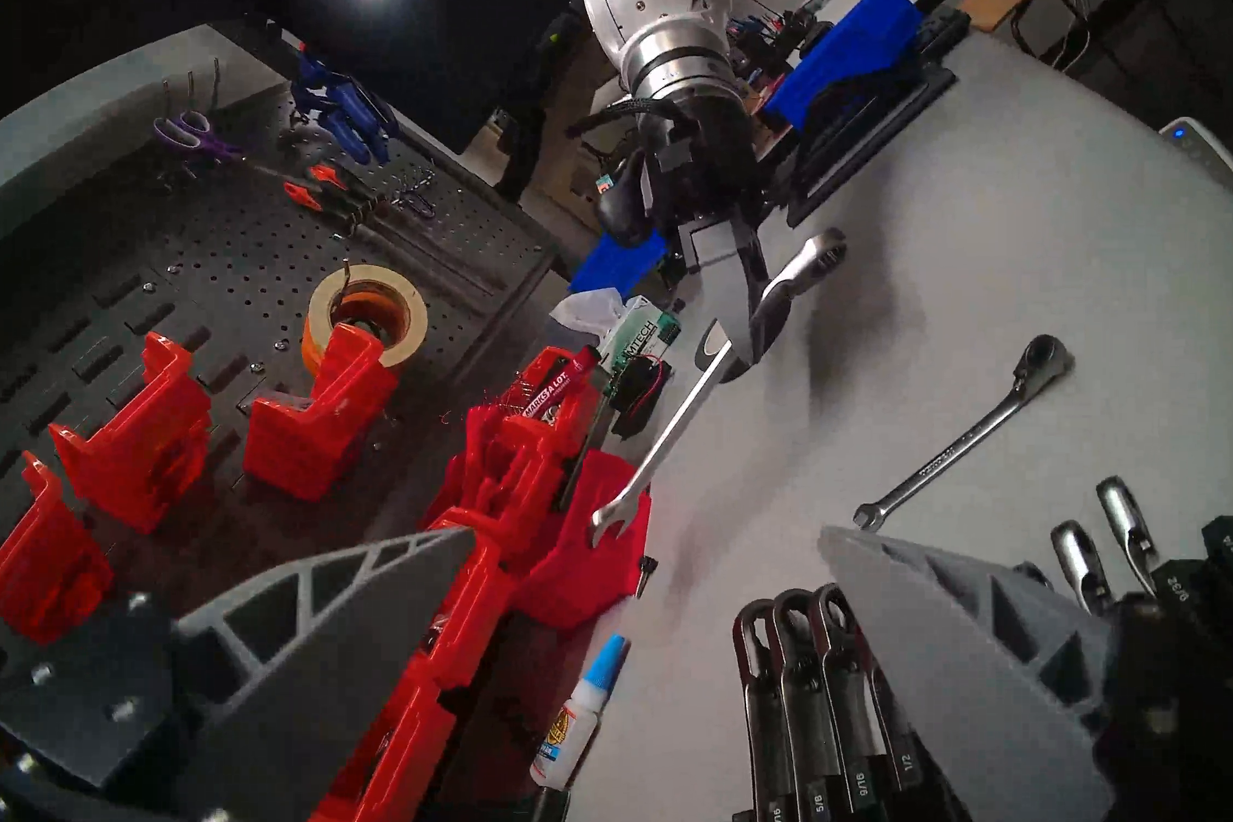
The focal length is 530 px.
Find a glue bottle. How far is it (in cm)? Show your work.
Position in the image: (578, 719)
Edges: (543, 785), (619, 635)
Size in pixels = √((619 - 543)² + (785 - 635)²) = 168 px
Physical size ≈ 10.7 cm
Depth = focal length × physical size / size in pixels = 530 × 10.7 / 168 = 33.8 cm
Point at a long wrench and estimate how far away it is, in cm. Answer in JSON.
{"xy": [1046, 360], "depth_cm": 20.6}
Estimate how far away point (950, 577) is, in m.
0.07
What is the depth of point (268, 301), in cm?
56.7
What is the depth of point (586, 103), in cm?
101.5
